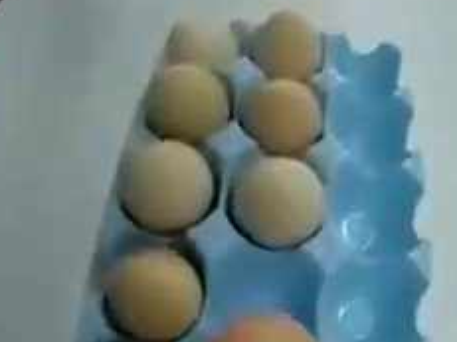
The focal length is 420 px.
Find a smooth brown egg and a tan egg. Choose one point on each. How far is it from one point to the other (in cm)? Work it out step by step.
Smooth brown egg: at (186, 97), depth ≈ 18.8 cm
Tan egg: at (279, 109), depth ≈ 19.2 cm
Gap in the image plane ≈ 4.3 cm
Depth gap = 19.2 - 18.8 = 0.4 cm
Straight-line distance = √(gap in the image plane² + depth gap²) = √(4.3² + 0.4²) = 4.3 cm
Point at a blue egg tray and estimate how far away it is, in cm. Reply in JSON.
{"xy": [353, 285], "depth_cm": 17.6}
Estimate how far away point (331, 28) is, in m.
0.296
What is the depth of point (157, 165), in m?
0.168
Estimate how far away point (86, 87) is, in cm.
25.5
